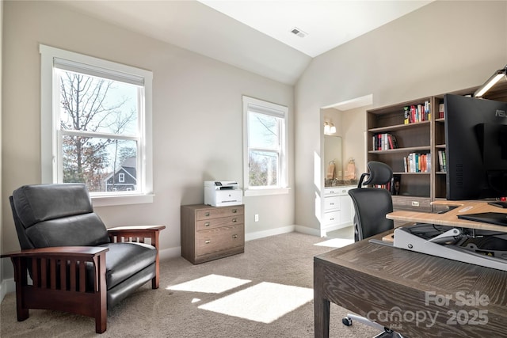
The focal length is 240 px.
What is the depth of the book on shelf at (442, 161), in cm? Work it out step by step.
Opposite edges: (441, 150), (443, 172)
Physical size: about 25.8 cm
Size in the image = sqrt((443 - 441)^2 + (172 - 150)^2) = 22 px
Distance = focal length * physical size / size in the image = 240 * 25.8 / 22 = 281.5 cm
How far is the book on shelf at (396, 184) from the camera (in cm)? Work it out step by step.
Opposite edges: (396, 174), (394, 195)
Physical size: about 28.2 cm
Size in the image = sqrt((396 - 394)^2 + (195 - 174)^2) = 21 px
Distance = focal length * physical size / size in the image = 240 * 28.2 / 21 = 322.3 cm
